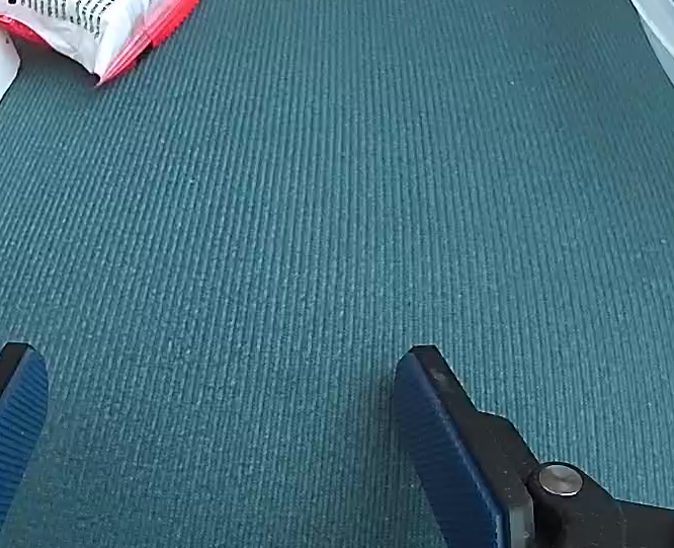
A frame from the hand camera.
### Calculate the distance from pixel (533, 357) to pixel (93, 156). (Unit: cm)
13.3 centimetres

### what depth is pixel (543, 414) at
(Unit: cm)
12.7 centimetres

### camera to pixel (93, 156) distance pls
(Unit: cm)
17.2 centimetres

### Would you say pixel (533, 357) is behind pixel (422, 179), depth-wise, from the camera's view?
no

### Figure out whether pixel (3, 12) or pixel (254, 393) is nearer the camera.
pixel (254, 393)

